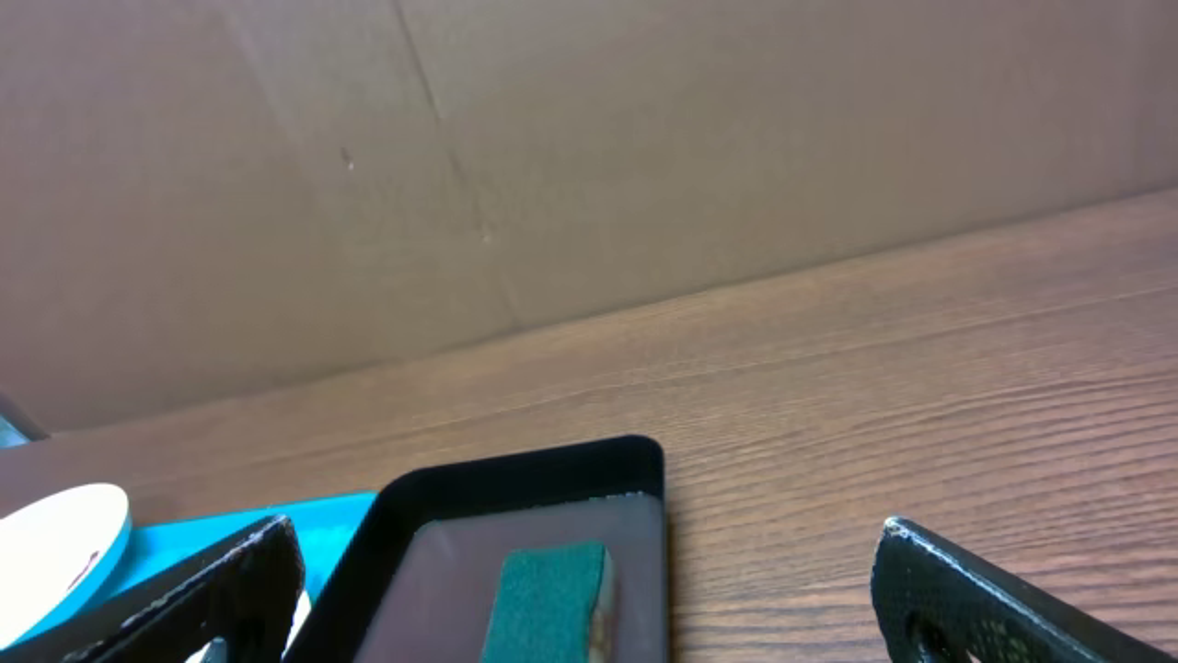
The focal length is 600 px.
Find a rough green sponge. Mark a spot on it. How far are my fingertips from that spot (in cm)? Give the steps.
Where the fingertips would meet: at (582, 548), depth ≈ 9.5 cm
Rough green sponge: at (549, 627), depth ≈ 26.9 cm
Ahead = object depth - fingertip depth = 26.9 - 9.5 = 17.4 cm
Right of the fingertips ≈ -1.5 cm
Down from the fingertips ≈ 10.0 cm
Distance = √(ahead² + right² + down²) = √(17.4² + (-1.5)² + 10.0²) = 20.1 cm
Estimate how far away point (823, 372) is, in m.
0.432
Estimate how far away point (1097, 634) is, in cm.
6.0
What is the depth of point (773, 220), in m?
0.583
